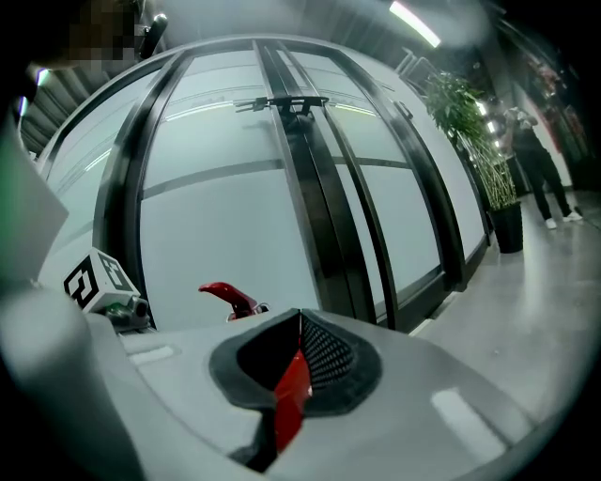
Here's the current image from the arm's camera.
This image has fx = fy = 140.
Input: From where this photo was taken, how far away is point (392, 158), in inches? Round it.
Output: 27 inches
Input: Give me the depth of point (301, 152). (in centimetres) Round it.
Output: 52 centimetres
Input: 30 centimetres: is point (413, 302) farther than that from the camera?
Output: yep
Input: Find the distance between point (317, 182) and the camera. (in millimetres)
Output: 513 millimetres
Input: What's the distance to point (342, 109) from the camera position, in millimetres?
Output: 670 millimetres
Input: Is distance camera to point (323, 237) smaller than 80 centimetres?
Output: yep
